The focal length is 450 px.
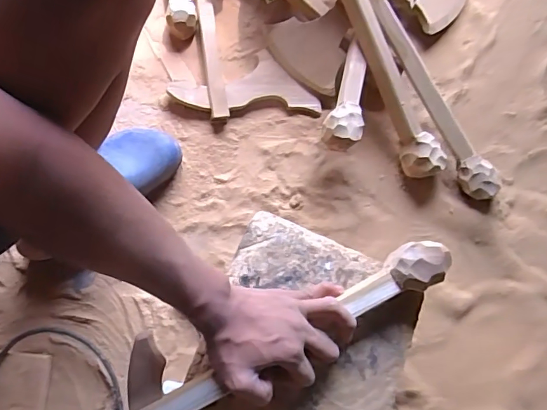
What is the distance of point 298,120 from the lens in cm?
72.8

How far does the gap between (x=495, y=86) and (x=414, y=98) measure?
4.92 inches

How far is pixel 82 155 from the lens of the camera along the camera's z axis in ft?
0.938

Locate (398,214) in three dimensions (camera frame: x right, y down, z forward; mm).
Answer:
(182, 13, 721)

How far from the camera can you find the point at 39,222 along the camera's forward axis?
0.290 metres

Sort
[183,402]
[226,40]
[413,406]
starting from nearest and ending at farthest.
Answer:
[183,402] → [413,406] → [226,40]

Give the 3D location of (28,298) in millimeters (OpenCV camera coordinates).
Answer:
(-362, 139, 620)

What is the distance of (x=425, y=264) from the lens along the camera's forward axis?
0.490m

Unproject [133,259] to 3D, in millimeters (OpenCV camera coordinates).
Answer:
(-111, 43, 343)

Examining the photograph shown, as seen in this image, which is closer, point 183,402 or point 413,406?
point 183,402

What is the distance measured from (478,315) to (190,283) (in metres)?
0.482

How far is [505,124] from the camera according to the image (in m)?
0.763

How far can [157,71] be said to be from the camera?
2.334ft

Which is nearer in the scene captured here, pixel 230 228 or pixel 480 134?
pixel 230 228

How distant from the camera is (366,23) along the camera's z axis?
2.290ft

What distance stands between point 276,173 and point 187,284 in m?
0.351

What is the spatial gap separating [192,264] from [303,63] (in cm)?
44.1

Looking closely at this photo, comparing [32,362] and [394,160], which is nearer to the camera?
[32,362]

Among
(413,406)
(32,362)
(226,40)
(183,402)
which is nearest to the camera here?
(183,402)

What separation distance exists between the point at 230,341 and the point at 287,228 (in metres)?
0.155

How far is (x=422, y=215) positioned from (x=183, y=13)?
482mm

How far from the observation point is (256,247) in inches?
20.51

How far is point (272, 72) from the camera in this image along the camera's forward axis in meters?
0.723
